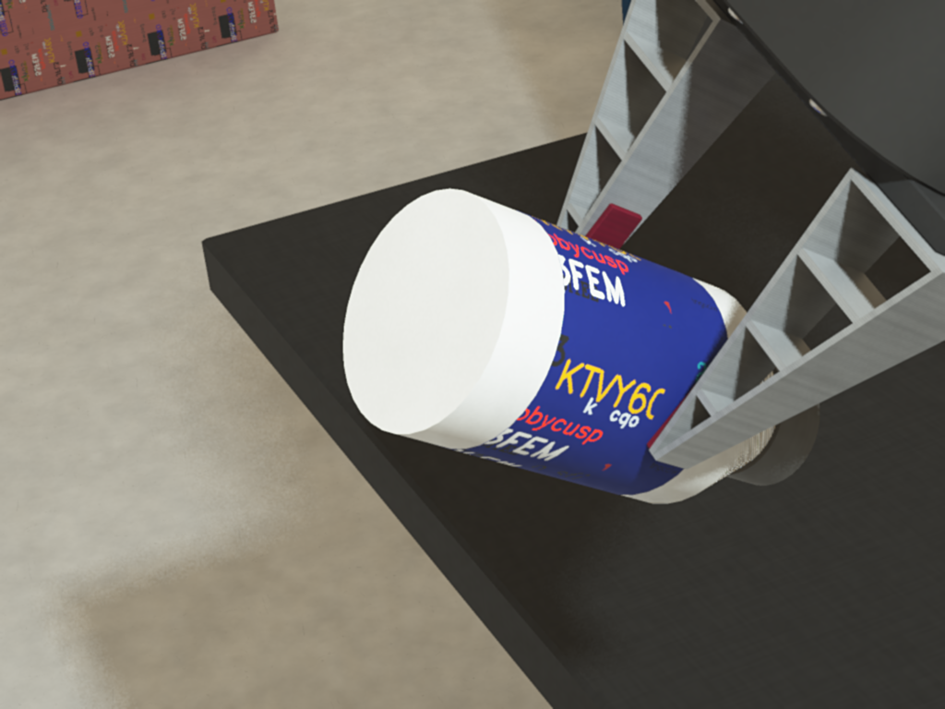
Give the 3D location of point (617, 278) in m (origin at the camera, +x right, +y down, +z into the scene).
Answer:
(0.030, -0.016, 0.422)

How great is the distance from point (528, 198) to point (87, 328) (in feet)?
6.168

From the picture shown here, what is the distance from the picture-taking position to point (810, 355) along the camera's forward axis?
1.299 feet

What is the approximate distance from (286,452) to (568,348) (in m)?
2.045

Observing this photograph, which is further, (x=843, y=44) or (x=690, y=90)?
(x=690, y=90)

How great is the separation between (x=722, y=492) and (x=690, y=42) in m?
0.298

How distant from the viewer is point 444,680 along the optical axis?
2.022m

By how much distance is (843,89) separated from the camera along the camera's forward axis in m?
0.387

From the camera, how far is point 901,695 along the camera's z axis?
63.0 cm

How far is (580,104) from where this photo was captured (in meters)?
3.290

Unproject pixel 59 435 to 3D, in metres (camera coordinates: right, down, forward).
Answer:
(-0.511, 0.100, 2.526)

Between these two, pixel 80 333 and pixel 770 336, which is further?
pixel 80 333

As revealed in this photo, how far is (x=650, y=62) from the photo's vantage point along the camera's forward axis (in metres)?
0.449

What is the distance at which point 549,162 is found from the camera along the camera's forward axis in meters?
1.011

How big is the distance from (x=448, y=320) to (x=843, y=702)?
27.6 centimetres

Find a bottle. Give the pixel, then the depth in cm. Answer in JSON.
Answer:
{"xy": [544, 351], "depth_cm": 40.3}

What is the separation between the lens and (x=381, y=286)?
0.428 m

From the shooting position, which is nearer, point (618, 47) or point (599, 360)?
point (599, 360)
